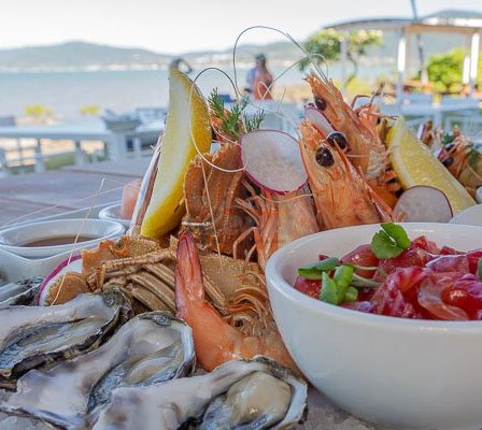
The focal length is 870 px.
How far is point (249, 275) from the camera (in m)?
0.426
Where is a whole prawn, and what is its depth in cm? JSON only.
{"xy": [212, 323], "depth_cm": 39.2}
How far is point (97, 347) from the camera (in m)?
0.372
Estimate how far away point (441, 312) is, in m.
0.326
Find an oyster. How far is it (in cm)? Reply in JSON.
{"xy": [111, 368], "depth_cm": 36.4}
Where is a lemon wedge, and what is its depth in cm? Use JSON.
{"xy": [175, 154], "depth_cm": 43.9}
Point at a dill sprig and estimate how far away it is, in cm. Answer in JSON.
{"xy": [234, 116], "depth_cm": 45.6}
